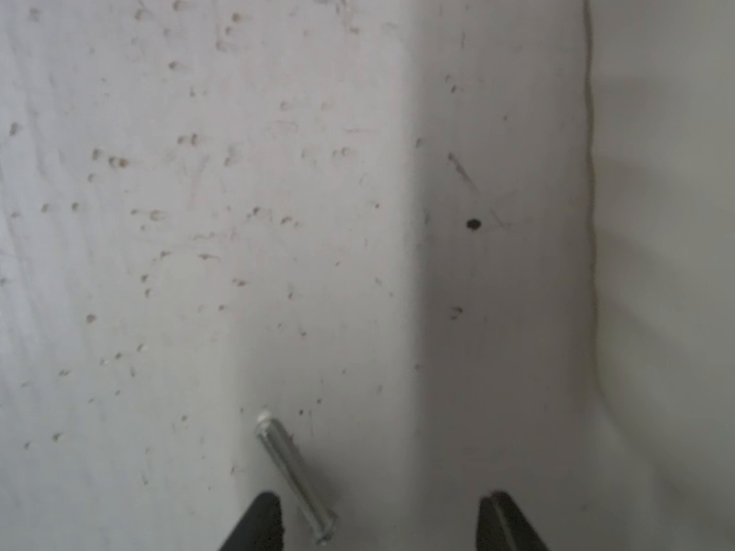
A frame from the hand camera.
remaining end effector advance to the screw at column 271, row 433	0.017 m
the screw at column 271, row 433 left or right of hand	left
